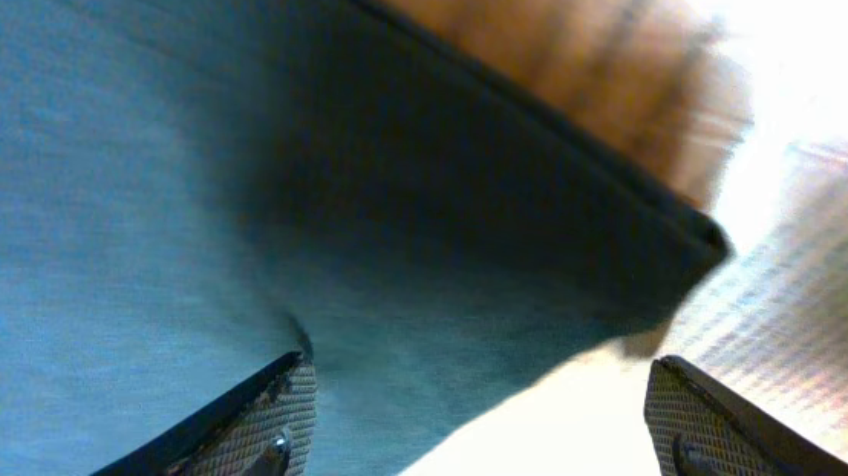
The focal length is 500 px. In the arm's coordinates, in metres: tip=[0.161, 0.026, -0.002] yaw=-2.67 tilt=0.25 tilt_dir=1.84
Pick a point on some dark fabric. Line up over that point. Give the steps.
Dark fabric: pixel (273, 170)
Going straight down, the gripper lands at: (482, 344)
Gap right in the image ≈ -0.033 m
Gap up in the image ≈ 0.041 m
Image right, in the arm's axes = (cos(yaw), sin(yaw)) = (cos(-2.67), sin(-2.67)) = (-0.891, -0.454)
Image up, in the arm's axes = (-sin(yaw), cos(yaw)) = (0.454, -0.891)
Move = gap right × image right + gap up × image up = -0.033 × (-0.891, -0.454) + 0.041 × (0.454, -0.891) = (0.048, -0.022) m
New position = tip + move = (0.161, 0.026) + (0.048, -0.022) = (0.209, 0.004) m
Length of the move = √(0.048² + (-0.022)²) = 0.053 m
Lined up to begin with (within 0.02 m)? 0.053 ≥ 0.02, so no
